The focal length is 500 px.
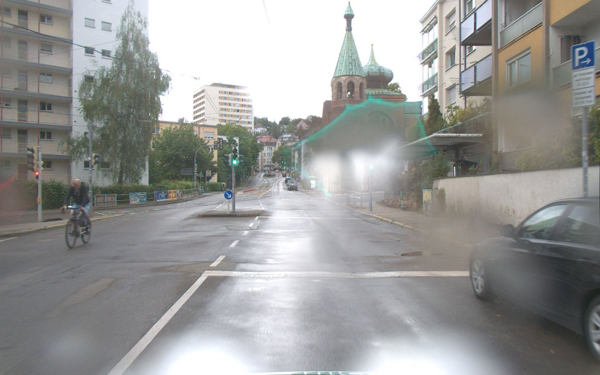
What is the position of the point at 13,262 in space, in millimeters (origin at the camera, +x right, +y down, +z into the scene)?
(-5448, 1391, 9439)

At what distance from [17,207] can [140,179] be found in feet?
40.1

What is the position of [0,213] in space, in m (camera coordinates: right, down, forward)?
(-22.63, 2.04, 37.49)

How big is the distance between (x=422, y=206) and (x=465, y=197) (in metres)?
6.78

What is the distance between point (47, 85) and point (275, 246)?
4628 centimetres

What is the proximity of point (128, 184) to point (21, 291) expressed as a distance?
141 feet

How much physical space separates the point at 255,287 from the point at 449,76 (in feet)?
117

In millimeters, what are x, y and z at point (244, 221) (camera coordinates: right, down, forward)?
(-2403, 1393, 20061)

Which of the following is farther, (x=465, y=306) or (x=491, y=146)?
(x=491, y=146)

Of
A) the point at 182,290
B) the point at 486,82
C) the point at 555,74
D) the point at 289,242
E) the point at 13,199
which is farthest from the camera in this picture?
the point at 13,199

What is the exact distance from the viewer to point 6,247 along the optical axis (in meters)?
12.7

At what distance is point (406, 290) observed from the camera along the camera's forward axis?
7.03 m

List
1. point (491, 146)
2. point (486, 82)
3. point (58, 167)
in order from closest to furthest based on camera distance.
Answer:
point (491, 146), point (486, 82), point (58, 167)

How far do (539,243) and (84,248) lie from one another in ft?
32.8

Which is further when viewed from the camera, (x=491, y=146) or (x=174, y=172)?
(x=174, y=172)

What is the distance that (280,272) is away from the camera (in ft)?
28.2

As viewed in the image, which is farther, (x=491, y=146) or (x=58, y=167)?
(x=58, y=167)

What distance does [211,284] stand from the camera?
24.2ft

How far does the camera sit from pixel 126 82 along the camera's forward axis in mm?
46216

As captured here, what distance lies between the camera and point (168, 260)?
9.85m

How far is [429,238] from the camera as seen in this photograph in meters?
14.3

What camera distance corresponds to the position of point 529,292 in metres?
5.67

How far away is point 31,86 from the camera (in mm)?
49292
